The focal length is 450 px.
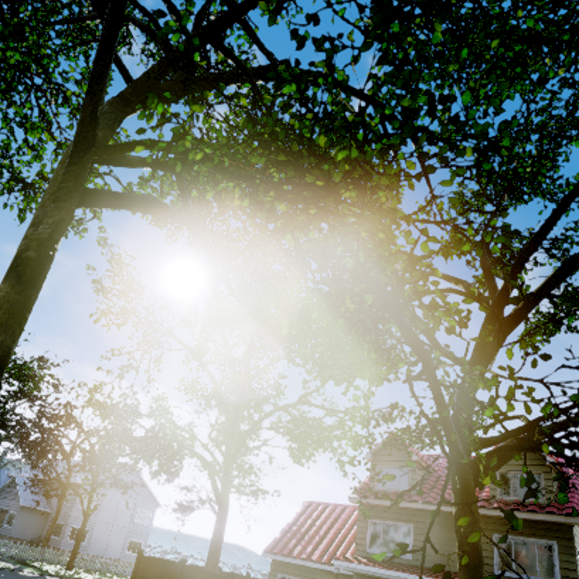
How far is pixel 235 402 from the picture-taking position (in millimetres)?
26854

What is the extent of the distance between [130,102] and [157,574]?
61.8ft

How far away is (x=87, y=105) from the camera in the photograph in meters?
7.24

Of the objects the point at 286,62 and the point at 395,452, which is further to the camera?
the point at 395,452

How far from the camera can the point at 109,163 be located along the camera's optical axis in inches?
344

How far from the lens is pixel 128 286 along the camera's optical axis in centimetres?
2420

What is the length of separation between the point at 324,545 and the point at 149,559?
28.0 feet

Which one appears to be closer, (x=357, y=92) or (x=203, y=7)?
(x=203, y=7)

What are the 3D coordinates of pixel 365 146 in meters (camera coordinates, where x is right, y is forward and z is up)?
(1.06, 7.20, 2.06)

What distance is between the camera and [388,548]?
62.1 feet

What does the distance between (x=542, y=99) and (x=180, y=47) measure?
11092 mm

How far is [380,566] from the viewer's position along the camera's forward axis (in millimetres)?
16985

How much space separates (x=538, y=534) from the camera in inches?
661

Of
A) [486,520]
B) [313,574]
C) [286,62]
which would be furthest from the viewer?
[313,574]

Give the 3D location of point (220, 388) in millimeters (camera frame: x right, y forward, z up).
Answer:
(-4039, 24899, -5662)

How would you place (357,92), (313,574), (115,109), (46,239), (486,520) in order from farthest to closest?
1. (313,574)
2. (486,520)
3. (357,92)
4. (115,109)
5. (46,239)

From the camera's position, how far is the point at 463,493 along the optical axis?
33.6 ft

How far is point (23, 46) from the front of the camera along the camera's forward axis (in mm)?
11300

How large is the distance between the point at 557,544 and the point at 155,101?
18967 mm

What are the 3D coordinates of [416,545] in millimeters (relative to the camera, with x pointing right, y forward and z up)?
(5186, 18441, -10658)

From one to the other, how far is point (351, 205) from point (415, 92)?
2.23 metres

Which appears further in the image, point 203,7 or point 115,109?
point 203,7

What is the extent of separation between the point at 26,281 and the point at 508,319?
11794mm
